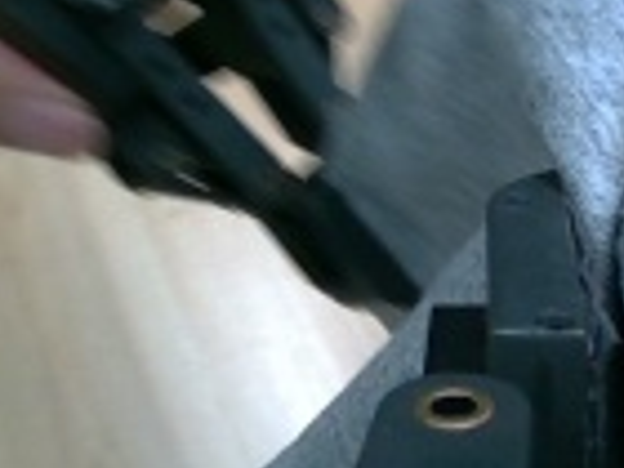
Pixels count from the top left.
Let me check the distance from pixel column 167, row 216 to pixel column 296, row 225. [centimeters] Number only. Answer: 30.4
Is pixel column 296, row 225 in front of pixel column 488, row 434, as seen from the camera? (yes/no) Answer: no
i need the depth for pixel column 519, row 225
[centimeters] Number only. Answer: 9.6
